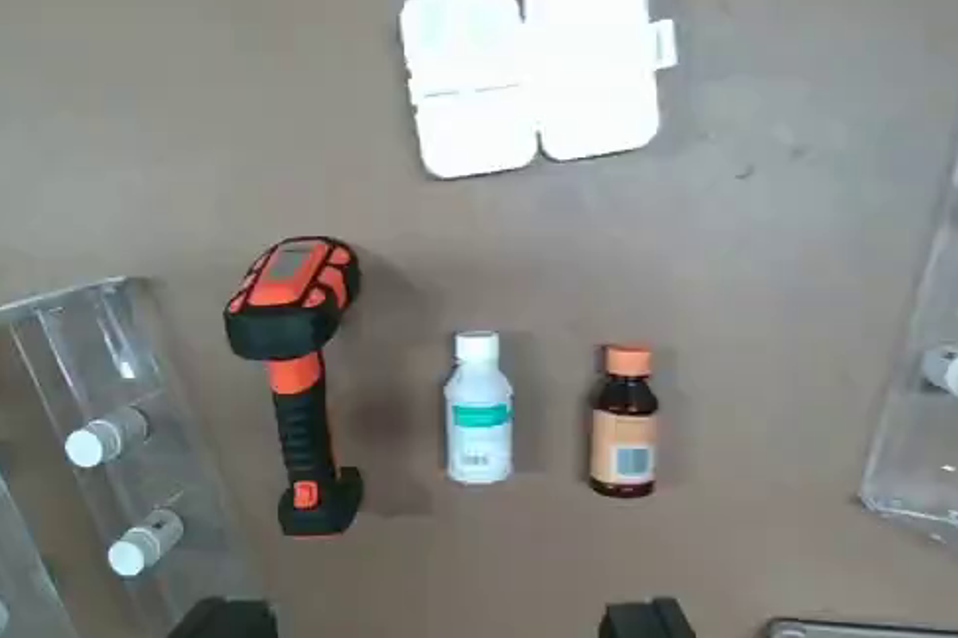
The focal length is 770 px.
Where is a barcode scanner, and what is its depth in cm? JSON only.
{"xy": [282, 316], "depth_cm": 45.1}
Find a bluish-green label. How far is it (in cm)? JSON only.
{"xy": [472, 418], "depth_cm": 50.7}
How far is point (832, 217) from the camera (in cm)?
49.5
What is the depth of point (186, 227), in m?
0.54
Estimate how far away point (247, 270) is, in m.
0.54
